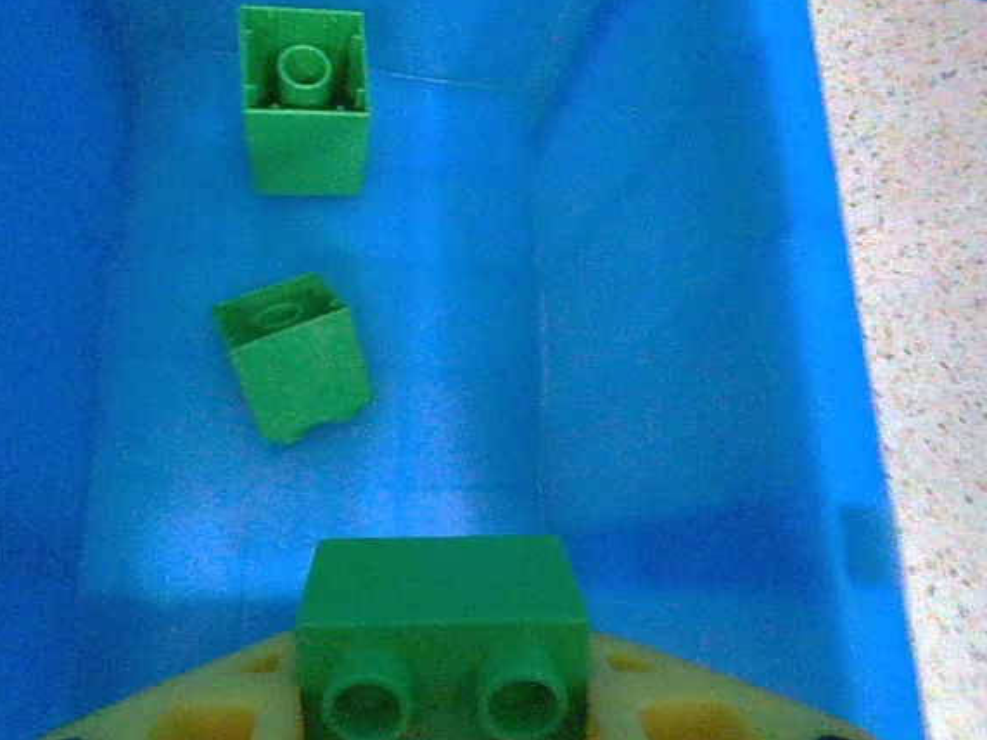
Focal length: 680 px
Carrying the green lego located at (x=289, y=332) to the green brick located at (x=443, y=647) means a horizontal move to the right in the frame.
With respect to the green lego located at (x=289, y=332), the shallow blue plastic tray located at (x=585, y=258) is positioned to the right in the frame.
the on-screen vertical direction for getting the green brick located at (x=443, y=647) to the shallow blue plastic tray located at (x=585, y=258) is up
